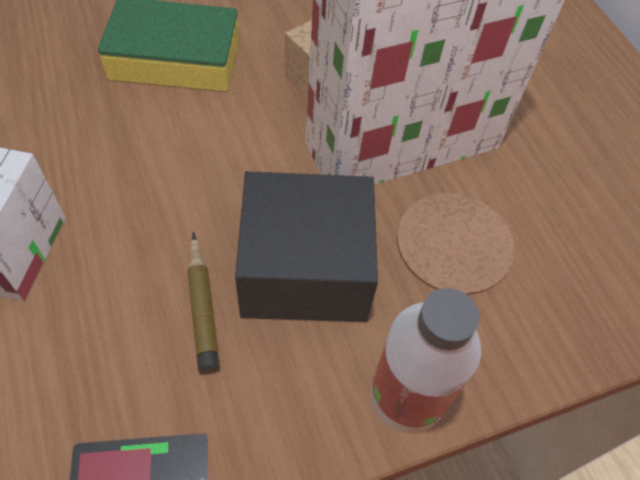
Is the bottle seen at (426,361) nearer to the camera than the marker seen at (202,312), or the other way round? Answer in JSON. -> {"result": "bottle"}
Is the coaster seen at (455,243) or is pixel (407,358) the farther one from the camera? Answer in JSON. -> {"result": "coaster seen at (455,243)"}
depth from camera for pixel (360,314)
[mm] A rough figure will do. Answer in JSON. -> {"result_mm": 457}
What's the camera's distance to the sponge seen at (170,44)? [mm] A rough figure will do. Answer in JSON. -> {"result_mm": 559}
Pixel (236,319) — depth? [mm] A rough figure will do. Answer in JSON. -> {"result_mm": 465}
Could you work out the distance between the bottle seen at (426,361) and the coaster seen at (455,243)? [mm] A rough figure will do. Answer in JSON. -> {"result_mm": 180}
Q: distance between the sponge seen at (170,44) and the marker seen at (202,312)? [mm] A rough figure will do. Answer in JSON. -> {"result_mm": 252}
